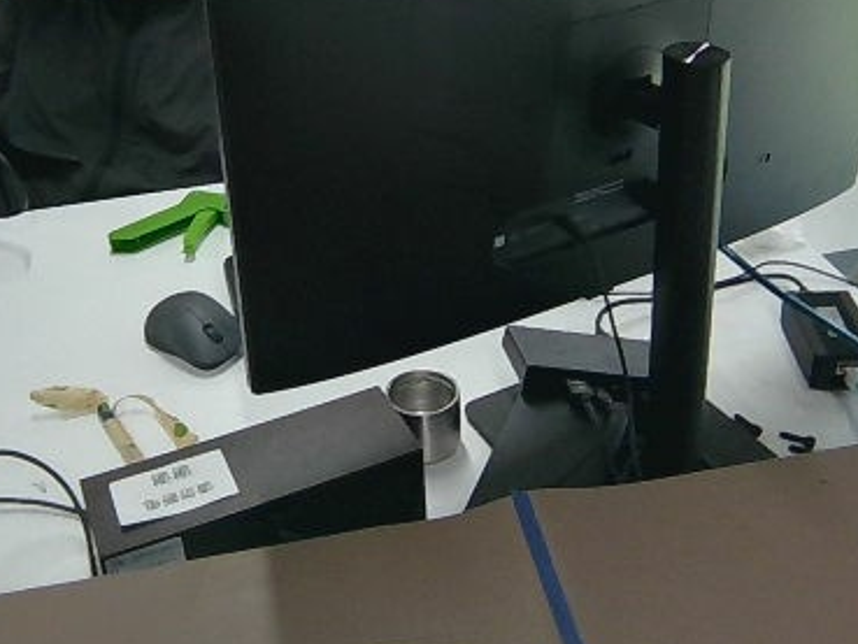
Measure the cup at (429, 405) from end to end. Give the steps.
Actual span ~ 6.8 cm
Edges: (410, 371), (455, 450)
Apparent span = sqrt((455 - 410)**2 + (450 - 371)**2) = 91 px
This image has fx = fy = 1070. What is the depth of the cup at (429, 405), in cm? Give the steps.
Depth = focal length * actual span / apparent span = 1070 * 6.8 / 91 = 80.0 cm
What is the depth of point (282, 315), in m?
0.673
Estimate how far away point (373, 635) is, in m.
0.565
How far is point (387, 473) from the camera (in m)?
0.737
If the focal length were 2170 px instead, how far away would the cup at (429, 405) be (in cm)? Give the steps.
Depth = focal length * actual span / apparent span = 2170 * 6.8 / 91 = 162.2 cm
